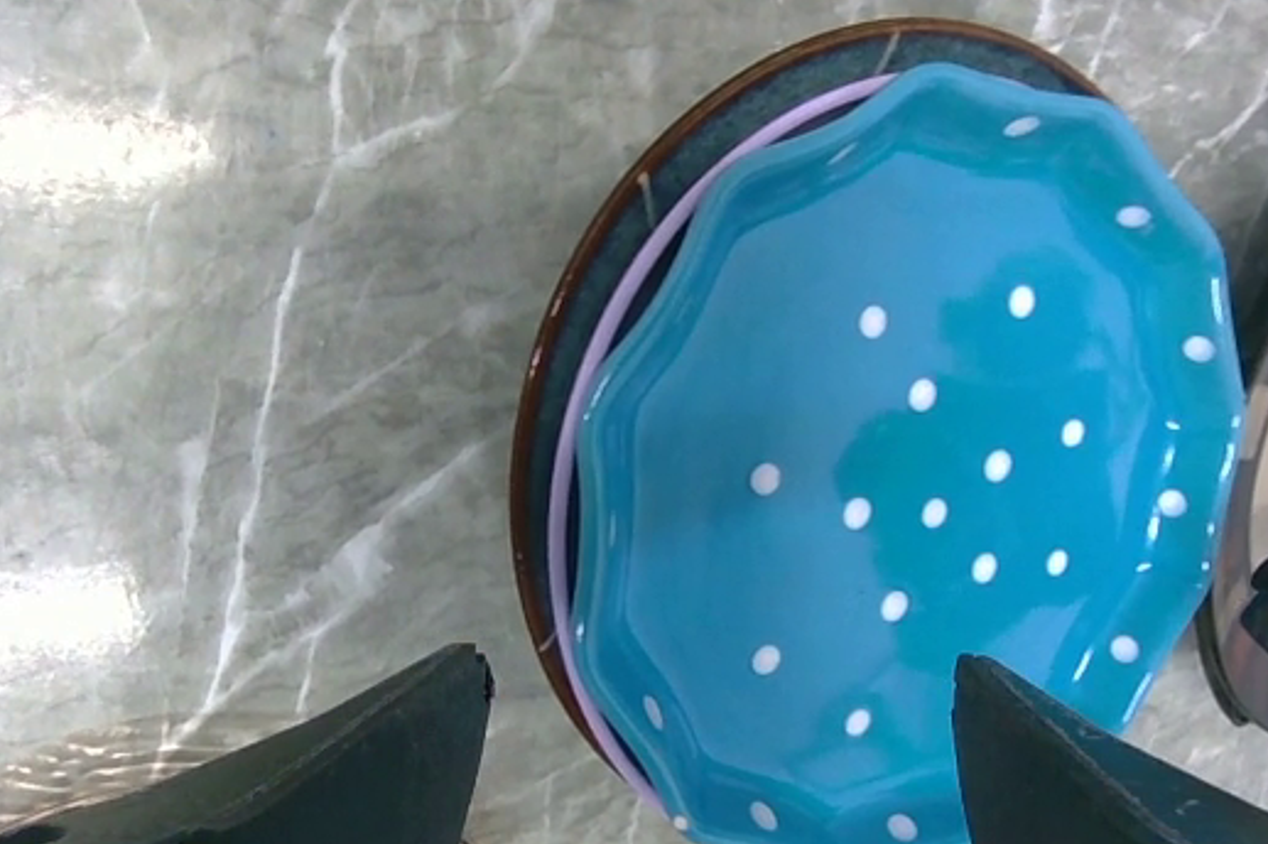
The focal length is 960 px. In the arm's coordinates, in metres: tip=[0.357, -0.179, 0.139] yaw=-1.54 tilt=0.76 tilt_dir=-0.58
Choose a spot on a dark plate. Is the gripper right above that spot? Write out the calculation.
Dark plate: at (835, 60)
Where the gripper would land: (608, 585)
Offset right in the picture ≈ 0.058 m
Offset up in the picture ≈ 0.103 m
Picture right, in the arm's axes = (cos(yaw), sin(yaw)) = (cos(-1.54), sin(-1.54)) = (0.031, -1.000)
Picture up, in the arm's axes = (-sin(yaw), cos(yaw)) = (1.000, 0.031)
Move = offset right * picture right + offset up * picture up = 0.058 * (0.031, -1.000) + 0.103 * (1.000, 0.031) = (0.105, -0.055) m
Target = tip + move = (0.357, -0.179) + (0.105, -0.055) = (0.462, -0.234) m
Distance to move = sqrt(0.105^2 + (-0.055)^2) = 0.119 m
Lined up (within 0.02 m)? 0.119 >= 0.02, so no
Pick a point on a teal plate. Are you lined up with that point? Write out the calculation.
Teal plate: at (911, 423)
Where the gripper would land: (608, 585)
Offset right in the picture ≈ 0.084 m
Offset up in the picture ≈ 0.025 m
Picture right, in the arm's axes = (cos(yaw), sin(yaw)) = (cos(-1.54), sin(-1.54)) = (0.031, -1.000)
Picture up, in the arm's axes = (-sin(yaw), cos(yaw)) = (1.000, 0.031)
Move = offset right * picture right + offset up * picture up = 0.084 * (0.031, -1.000) + 0.025 * (1.000, 0.031) = (0.028, -0.083) m
Target = tip + move = (0.357, -0.179) + (0.028, -0.083) = (0.385, -0.262) m
Distance to move = sqrt(0.028^2 + (-0.083)^2) = 0.088 m
Lined up (within 0.02 m)? 0.088 >= 0.02, so no
